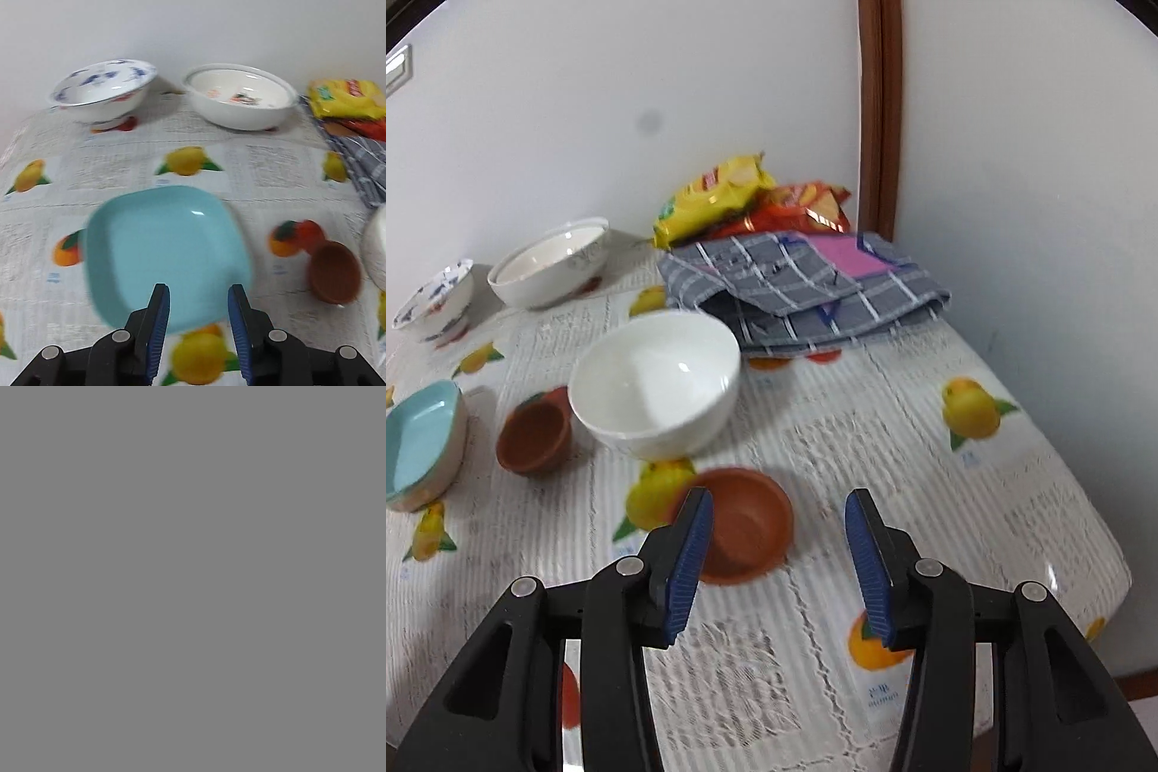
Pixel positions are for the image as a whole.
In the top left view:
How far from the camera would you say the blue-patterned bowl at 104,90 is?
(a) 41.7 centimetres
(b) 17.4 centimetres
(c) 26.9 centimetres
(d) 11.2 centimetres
(a)
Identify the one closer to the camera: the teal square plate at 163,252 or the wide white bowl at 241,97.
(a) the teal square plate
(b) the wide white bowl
(a)
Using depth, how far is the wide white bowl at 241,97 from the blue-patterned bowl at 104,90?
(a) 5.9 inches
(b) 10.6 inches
(b)
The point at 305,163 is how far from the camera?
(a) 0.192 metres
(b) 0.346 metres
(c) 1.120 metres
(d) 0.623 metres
(b)
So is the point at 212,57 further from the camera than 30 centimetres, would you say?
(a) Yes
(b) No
(a)
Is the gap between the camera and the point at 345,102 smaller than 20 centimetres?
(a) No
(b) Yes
(a)
